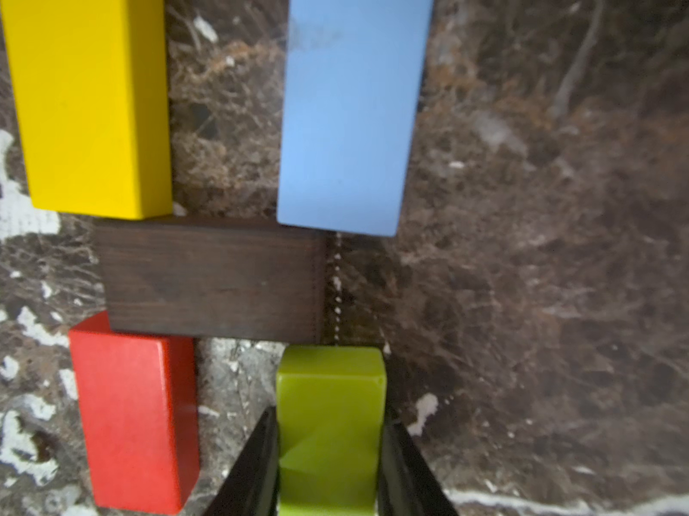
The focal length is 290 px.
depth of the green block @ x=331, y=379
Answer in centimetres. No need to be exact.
around 8 centimetres

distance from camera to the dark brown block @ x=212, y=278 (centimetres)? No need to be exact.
around 7 centimetres

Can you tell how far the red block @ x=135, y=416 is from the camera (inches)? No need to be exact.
around 3 inches

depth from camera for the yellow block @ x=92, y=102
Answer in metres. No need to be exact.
around 0.06 metres

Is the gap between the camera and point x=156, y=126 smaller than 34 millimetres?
no

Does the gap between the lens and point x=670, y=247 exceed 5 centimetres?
yes

